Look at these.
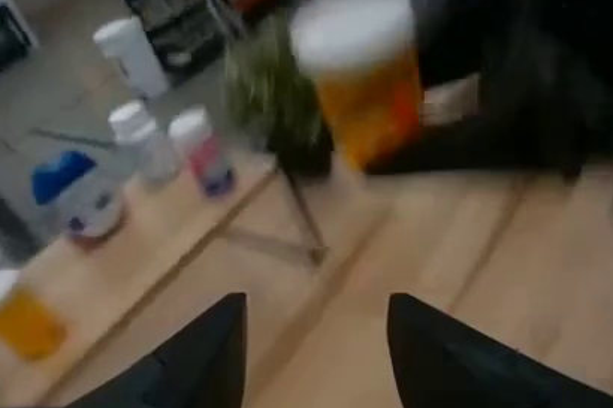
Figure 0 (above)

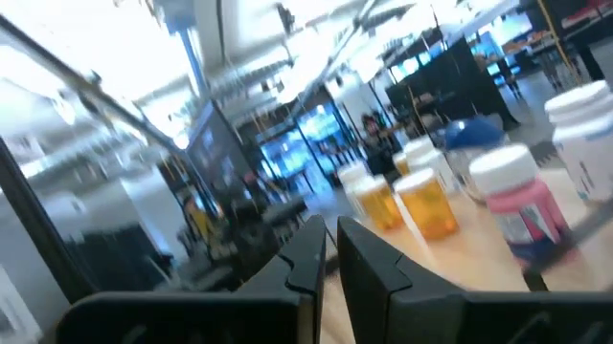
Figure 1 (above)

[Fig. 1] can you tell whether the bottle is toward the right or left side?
right
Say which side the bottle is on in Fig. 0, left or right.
left
